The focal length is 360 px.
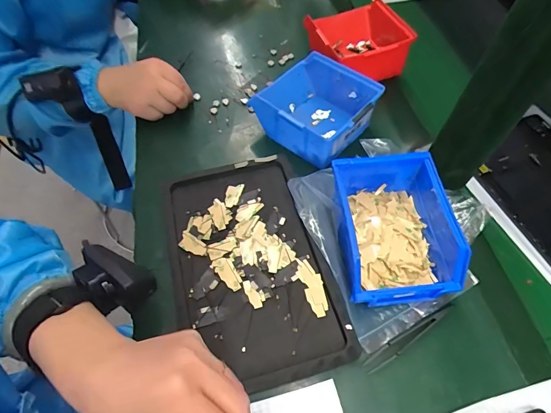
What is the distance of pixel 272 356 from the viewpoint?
33.2 centimetres

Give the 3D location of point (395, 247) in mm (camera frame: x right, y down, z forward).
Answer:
(124, 43, 373)

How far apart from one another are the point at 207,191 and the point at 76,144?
1.158ft

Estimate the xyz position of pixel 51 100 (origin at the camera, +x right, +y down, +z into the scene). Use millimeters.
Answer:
(-310, -146, 497)

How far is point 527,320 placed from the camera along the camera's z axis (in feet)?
1.199

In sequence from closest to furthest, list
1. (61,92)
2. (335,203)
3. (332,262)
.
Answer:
1. (332,262)
2. (335,203)
3. (61,92)

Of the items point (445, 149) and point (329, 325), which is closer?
point (329, 325)

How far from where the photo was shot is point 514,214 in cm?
43.4

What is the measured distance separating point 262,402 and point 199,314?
10.0cm

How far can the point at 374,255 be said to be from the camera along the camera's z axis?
1.219 feet

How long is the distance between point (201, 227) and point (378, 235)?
0.637 feet

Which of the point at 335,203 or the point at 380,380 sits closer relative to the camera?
the point at 380,380

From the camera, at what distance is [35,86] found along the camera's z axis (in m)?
0.472

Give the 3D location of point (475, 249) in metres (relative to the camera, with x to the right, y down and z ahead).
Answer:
(0.218, 0.047, 0.394)

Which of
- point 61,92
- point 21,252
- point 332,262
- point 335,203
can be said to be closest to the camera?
point 21,252

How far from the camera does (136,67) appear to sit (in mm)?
531

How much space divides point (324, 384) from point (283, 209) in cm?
18.7

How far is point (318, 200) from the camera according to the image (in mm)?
423

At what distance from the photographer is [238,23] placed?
98.5cm

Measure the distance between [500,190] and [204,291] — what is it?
1.251 ft

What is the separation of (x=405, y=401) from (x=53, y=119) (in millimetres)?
571

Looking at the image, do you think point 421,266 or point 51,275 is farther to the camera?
point 421,266

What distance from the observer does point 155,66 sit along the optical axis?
1.685 ft
